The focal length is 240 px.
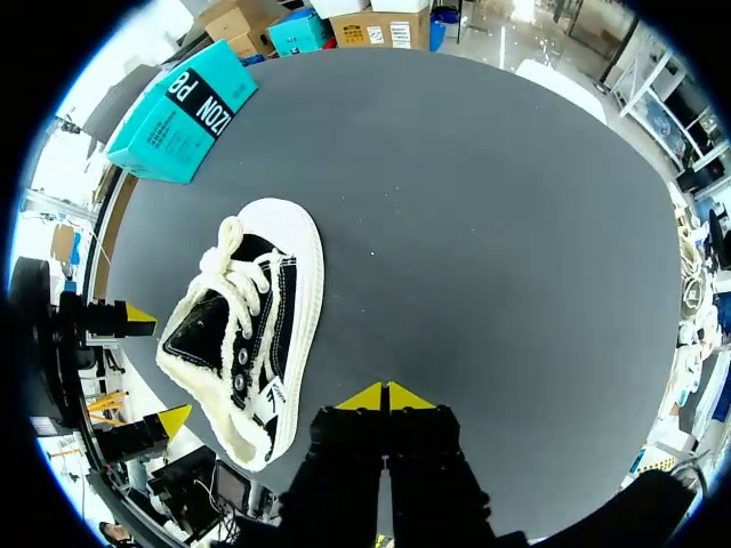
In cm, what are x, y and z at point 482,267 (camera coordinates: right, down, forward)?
(9.1, -2.1, 20.2)

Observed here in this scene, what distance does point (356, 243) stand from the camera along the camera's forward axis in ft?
0.716

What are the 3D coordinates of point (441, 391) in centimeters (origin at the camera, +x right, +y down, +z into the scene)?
(5.4, 8.9, 19.5)

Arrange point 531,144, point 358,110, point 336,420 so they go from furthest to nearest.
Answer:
1. point 358,110
2. point 531,144
3. point 336,420

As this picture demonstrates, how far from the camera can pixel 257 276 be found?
0.157 metres

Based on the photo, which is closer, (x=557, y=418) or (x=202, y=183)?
(x=557, y=418)

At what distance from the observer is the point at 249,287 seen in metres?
0.150

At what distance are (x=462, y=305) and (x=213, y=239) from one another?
29.5cm

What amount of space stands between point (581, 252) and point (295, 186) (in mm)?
323

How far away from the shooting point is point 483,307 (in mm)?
199

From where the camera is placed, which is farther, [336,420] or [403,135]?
[403,135]

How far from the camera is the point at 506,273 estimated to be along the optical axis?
0.199 meters

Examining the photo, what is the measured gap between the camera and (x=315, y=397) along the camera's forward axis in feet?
0.681

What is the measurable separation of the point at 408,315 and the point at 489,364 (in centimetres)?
8.7

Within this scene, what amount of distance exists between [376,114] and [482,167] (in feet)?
0.464

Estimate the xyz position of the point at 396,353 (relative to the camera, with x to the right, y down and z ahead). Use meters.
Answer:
(0.014, 0.054, 0.204)

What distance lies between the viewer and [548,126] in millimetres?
208

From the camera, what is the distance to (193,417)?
22.4 cm

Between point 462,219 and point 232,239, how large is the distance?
7.73 inches

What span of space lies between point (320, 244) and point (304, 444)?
8.03 inches

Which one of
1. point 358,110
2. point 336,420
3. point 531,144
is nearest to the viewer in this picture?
point 336,420

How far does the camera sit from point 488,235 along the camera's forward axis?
205mm

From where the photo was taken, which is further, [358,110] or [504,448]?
[358,110]
